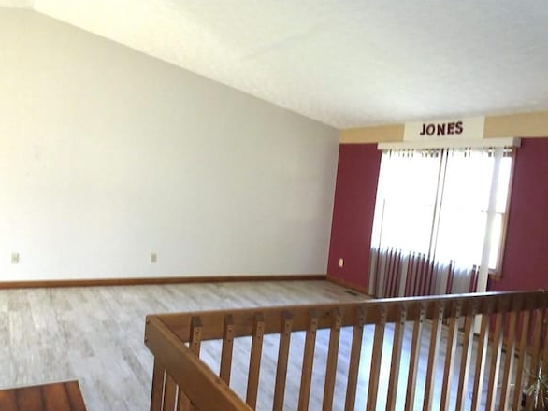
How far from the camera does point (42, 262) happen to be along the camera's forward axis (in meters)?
5.03

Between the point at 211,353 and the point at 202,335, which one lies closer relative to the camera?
the point at 202,335

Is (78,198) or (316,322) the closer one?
(316,322)

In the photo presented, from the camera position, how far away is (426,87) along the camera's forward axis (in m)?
4.23

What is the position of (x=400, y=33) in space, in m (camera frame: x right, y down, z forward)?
(0.92, -1.26, 3.29)

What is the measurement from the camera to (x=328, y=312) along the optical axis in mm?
1962

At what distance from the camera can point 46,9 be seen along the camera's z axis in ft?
15.5

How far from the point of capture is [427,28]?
3108 mm

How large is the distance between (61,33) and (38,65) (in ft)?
1.48

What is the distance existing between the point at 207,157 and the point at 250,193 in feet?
2.64

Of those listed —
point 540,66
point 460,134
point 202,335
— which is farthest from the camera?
point 460,134

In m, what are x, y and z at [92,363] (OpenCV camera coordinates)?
(-1.32, 1.15, 3.20)

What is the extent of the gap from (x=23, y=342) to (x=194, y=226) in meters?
2.72

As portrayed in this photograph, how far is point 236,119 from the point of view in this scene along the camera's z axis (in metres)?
6.08

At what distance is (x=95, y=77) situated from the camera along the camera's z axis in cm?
516

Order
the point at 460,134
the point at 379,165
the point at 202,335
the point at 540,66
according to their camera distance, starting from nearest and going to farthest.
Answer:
1. the point at 202,335
2. the point at 540,66
3. the point at 460,134
4. the point at 379,165

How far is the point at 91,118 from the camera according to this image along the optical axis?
5.17m

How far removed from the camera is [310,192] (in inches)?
264

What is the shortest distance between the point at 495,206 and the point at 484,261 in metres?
0.56

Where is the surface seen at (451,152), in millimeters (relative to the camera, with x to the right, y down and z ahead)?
(1975, -588, 5029)

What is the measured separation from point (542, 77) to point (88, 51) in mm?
4565

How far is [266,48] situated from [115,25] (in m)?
1.74
